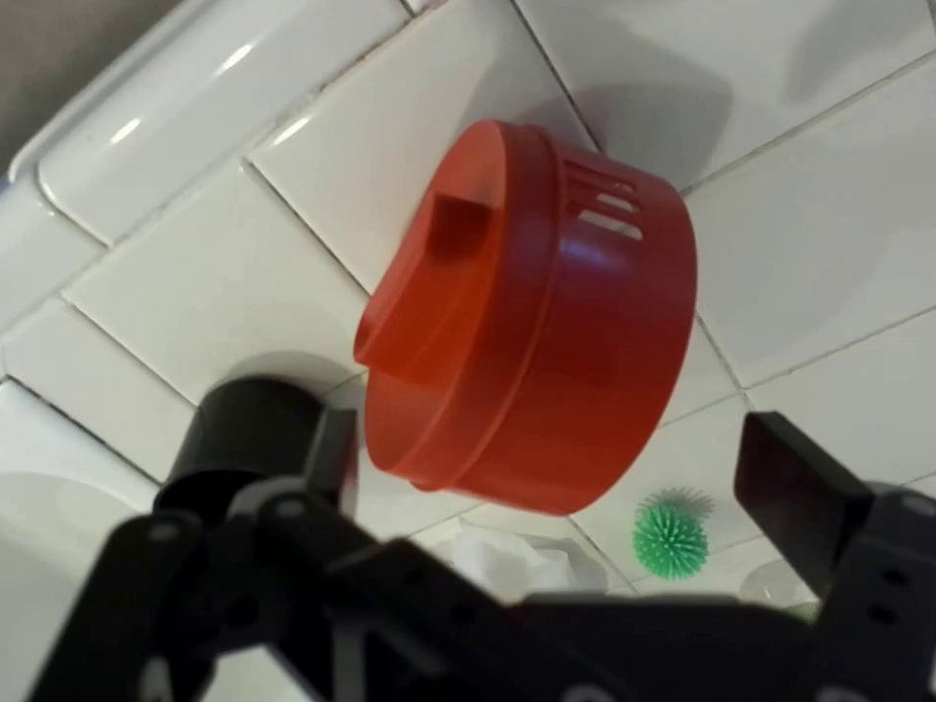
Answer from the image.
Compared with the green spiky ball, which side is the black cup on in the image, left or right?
Left

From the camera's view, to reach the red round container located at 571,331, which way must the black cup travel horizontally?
Right

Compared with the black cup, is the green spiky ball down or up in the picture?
Down

